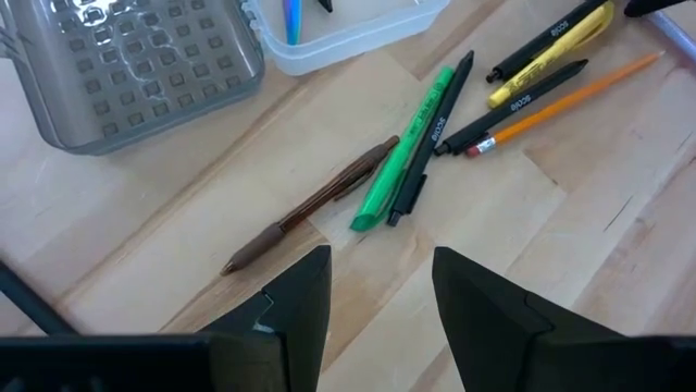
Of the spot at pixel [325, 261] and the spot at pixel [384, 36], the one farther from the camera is the spot at pixel [384, 36].
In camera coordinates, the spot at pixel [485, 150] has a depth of 24.9 cm.
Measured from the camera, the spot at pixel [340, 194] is 23.6 cm away.
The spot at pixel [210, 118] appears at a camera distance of 24.0 cm.
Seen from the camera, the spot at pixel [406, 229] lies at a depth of 23.6 cm.
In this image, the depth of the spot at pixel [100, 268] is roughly 21.3 cm.
